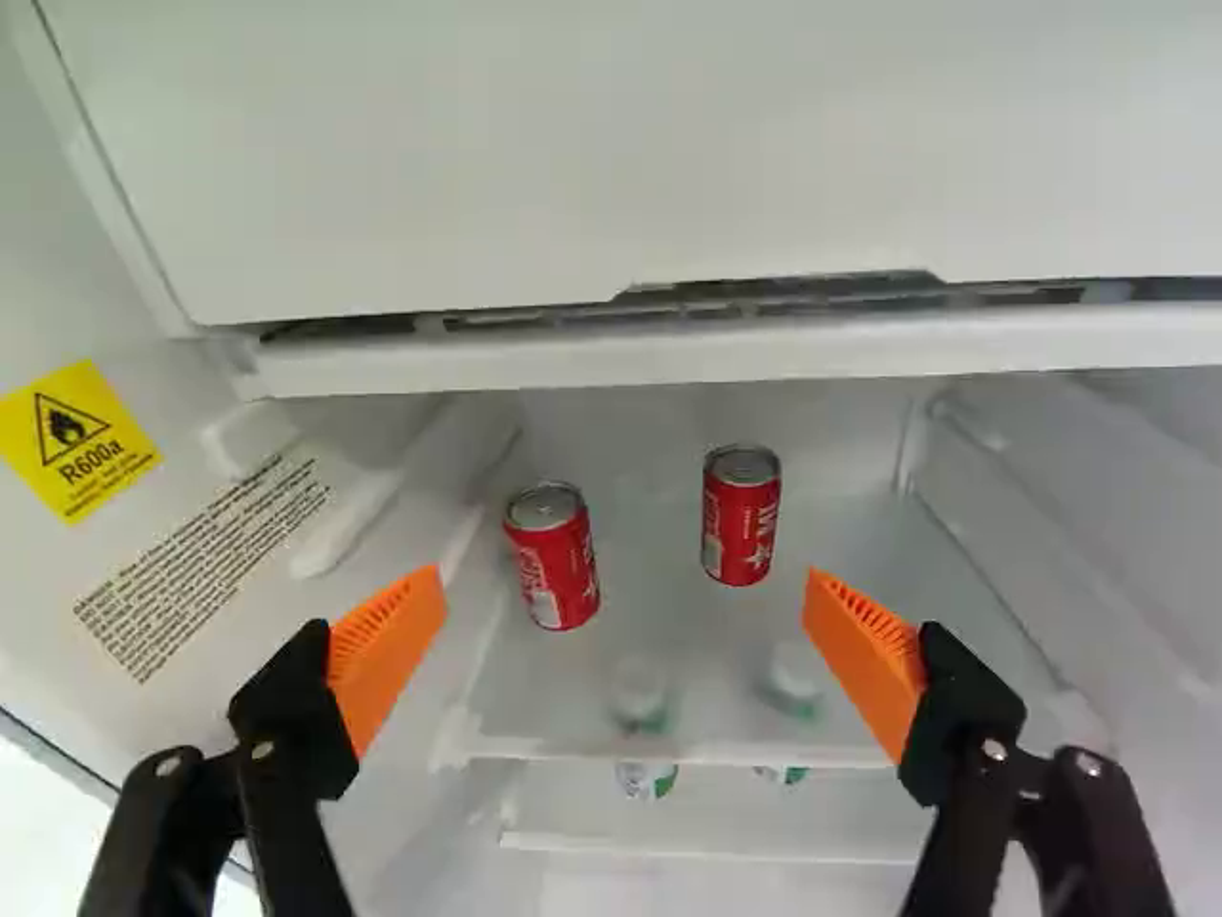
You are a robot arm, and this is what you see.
Q: A card covers exactly one half of the image, right or left. Which half must it be if the fridge @ (358, 272) is hidden?
A: left
Q: Which way, right or left, should the robot turn its wrist to bring the fridge @ (358, 272) to the middle of the picture?
A: left
